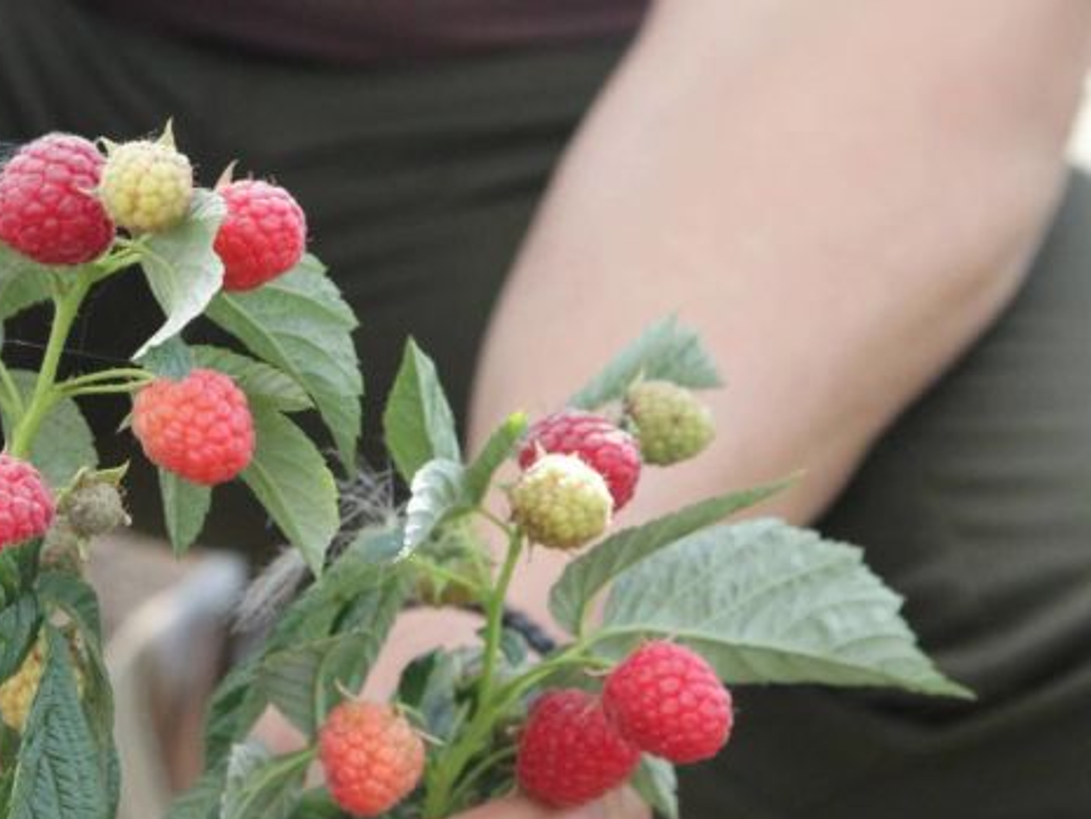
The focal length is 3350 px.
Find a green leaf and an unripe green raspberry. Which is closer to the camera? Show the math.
Green leaf: at (773, 613), depth ≈ 61.1 cm
Unripe green raspberry: at (561, 503), depth ≈ 54.7 cm
Comparison: 54.7 < 61.1
Closer: unripe green raspberry
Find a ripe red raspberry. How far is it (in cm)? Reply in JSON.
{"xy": [52, 202], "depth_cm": 52.1}
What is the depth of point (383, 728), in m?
0.596
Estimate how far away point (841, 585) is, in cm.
60.9
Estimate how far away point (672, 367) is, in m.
0.611
